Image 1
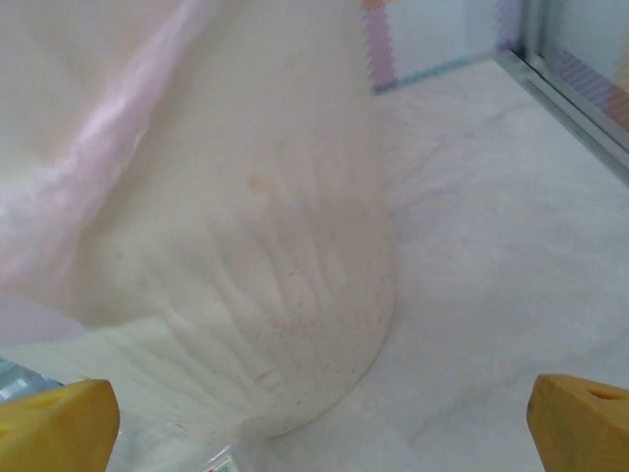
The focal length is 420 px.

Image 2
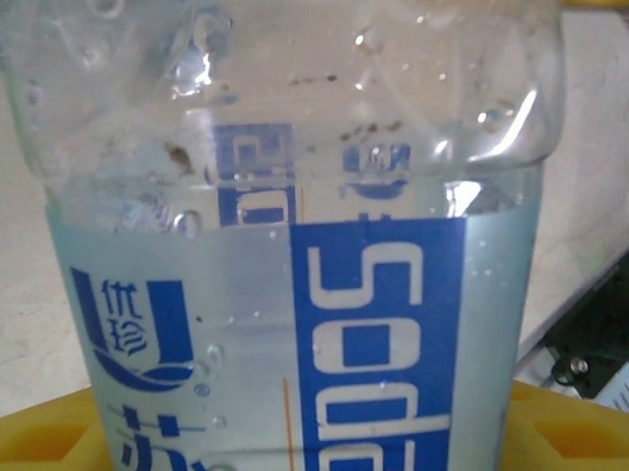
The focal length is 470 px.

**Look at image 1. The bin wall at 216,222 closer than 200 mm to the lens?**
Yes

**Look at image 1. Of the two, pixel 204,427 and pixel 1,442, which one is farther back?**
Pixel 204,427

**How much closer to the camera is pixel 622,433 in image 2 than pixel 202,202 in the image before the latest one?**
40 mm

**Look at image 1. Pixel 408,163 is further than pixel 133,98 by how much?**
Approximately 309 mm

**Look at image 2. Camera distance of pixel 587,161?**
Approximately 483 mm

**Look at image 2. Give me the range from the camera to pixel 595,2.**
Approximately 92 mm

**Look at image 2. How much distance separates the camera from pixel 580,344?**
Approximately 431 mm

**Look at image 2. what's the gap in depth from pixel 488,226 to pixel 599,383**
Approximately 381 mm

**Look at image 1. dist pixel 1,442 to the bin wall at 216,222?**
Approximately 66 mm

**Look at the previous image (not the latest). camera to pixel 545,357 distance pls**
Approximately 245 mm

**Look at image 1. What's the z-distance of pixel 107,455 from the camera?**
Approximately 89 mm

